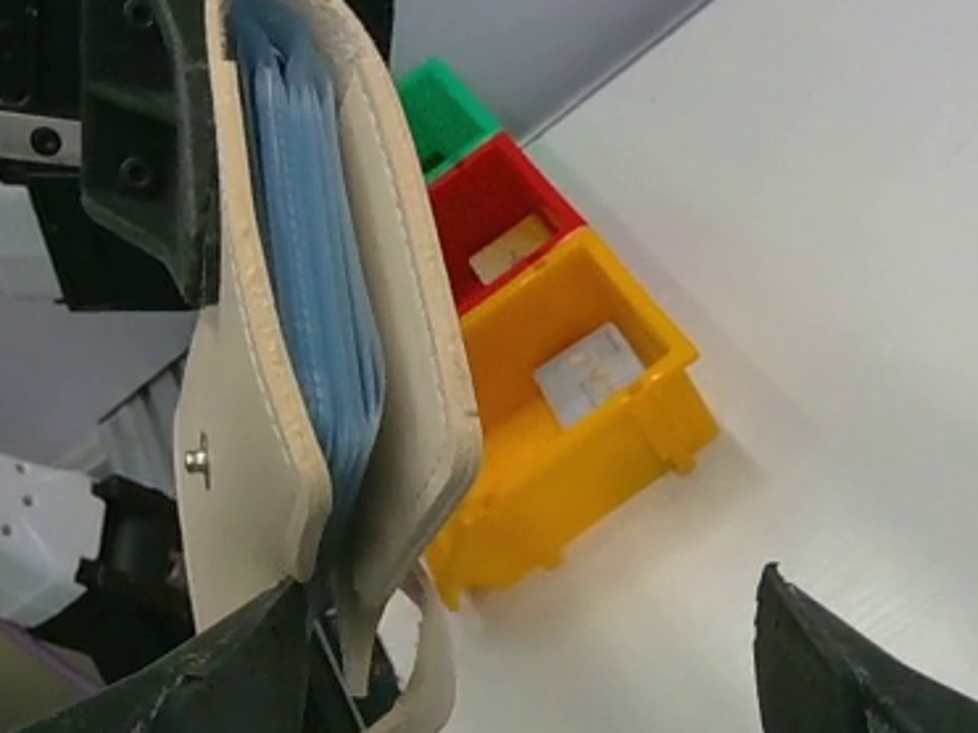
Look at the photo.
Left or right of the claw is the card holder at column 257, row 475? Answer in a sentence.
Horizontally, the card holder at column 257, row 475 is offset from the gripper to the left.

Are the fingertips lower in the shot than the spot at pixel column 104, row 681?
No.

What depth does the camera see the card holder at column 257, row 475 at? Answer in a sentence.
The card holder at column 257, row 475 sits 12.8 cm from the camera.

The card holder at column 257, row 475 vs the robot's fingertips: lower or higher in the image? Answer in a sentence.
The card holder at column 257, row 475 is higher in the image.

